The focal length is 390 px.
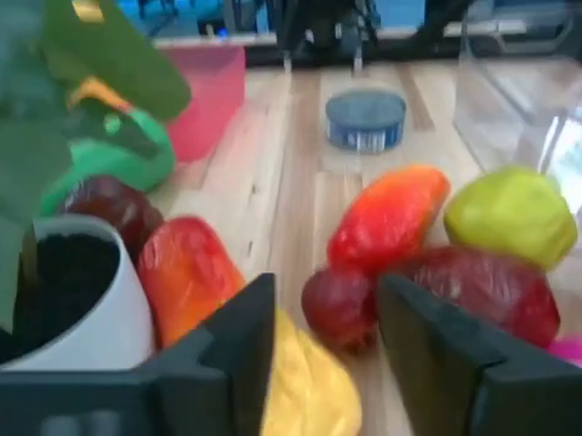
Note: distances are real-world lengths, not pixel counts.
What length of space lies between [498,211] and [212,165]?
0.921 ft

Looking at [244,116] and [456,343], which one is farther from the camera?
[244,116]

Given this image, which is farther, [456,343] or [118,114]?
[118,114]

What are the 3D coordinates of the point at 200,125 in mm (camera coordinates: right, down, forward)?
(-92, -94, 402)

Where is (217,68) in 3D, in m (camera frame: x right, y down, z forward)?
(-0.098, -0.200, 0.526)

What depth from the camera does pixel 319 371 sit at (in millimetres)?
171

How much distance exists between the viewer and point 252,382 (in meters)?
0.066

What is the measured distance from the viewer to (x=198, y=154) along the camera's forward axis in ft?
1.380

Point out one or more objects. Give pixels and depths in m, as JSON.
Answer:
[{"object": "small dark red fruit", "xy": [338, 307], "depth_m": 0.218}]

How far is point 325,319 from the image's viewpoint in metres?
0.220

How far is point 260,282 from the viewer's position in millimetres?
99

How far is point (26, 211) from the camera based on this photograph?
0.097 meters

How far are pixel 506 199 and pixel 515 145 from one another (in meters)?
0.106

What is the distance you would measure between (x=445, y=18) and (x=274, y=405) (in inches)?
23.39

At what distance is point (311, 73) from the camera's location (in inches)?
23.29

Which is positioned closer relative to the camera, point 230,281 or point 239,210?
point 230,281

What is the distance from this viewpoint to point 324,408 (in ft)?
0.533

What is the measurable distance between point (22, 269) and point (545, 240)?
0.917 feet
